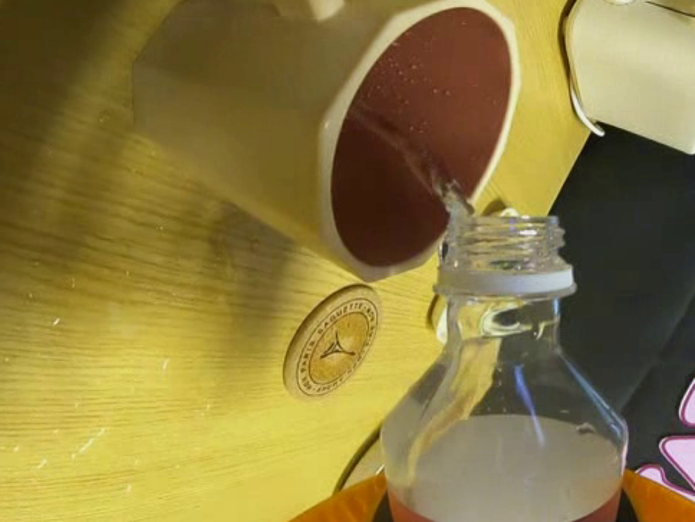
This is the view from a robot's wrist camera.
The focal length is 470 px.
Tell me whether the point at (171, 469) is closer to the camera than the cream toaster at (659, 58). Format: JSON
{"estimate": true}
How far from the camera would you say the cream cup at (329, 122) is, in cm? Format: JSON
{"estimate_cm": 7.5}
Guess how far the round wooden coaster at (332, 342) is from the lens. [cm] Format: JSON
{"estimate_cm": 29.8}
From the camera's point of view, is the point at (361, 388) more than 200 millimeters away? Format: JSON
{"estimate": true}
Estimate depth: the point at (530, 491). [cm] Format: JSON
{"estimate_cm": 8.2}
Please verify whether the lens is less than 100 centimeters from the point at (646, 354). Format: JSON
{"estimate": true}
